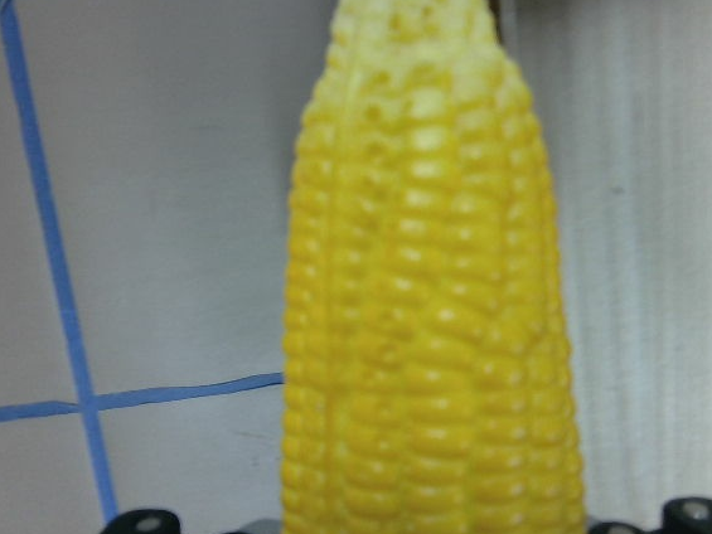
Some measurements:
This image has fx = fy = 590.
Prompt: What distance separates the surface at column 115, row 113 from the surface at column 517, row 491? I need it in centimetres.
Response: 30.9 cm

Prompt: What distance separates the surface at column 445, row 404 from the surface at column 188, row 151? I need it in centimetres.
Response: 27.7 cm

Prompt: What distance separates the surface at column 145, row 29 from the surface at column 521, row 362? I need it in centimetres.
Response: 29.7 cm

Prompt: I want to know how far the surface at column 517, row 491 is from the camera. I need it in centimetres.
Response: 10.5 cm

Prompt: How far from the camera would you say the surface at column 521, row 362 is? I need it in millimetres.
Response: 107 mm

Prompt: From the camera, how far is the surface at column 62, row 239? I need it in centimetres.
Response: 34.8 cm

